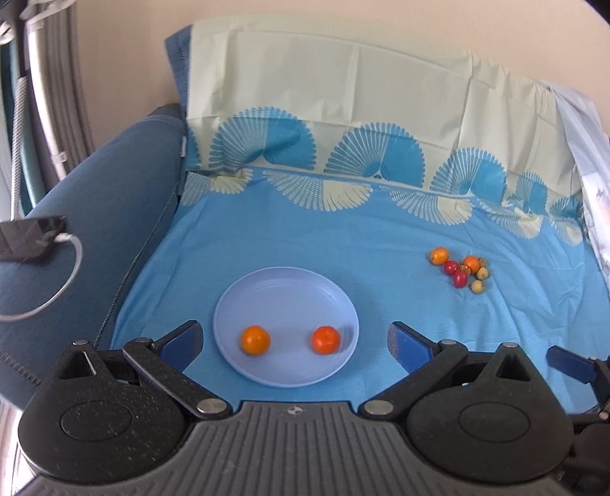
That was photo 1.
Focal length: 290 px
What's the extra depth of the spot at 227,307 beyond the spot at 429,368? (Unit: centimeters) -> Around 30.5cm deeper.
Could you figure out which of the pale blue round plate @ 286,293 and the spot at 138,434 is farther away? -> That would be the pale blue round plate @ 286,293.
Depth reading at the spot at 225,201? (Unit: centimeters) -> Maybe 58.3cm.
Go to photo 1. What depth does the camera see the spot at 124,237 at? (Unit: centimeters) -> Estimated at 37.3cm.
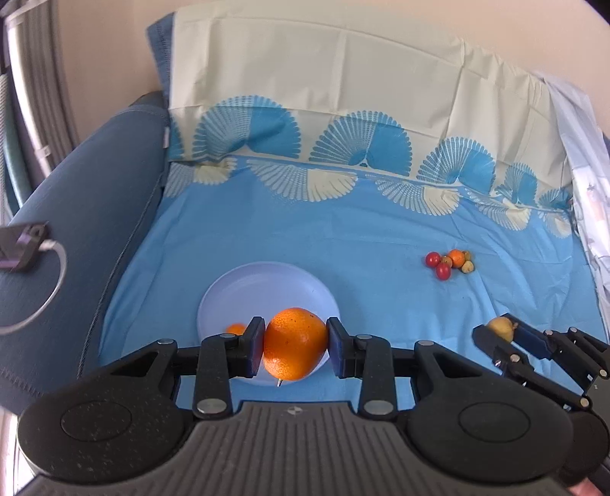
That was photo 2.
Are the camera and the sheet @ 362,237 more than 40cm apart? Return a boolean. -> True
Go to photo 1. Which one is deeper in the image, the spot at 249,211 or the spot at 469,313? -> Probably the spot at 249,211.
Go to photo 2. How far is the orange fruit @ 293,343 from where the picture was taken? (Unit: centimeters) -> The orange fruit @ 293,343 sits about 12.7cm away.
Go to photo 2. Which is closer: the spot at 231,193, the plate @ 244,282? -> The plate @ 244,282 sits closer.
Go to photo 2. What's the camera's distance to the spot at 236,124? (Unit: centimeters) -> Around 58.5cm.
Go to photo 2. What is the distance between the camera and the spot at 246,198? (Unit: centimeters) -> 57.0cm, roughly.
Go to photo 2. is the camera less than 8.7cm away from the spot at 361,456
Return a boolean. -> True
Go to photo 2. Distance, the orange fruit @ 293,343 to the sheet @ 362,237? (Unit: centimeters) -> It's about 43.6cm.
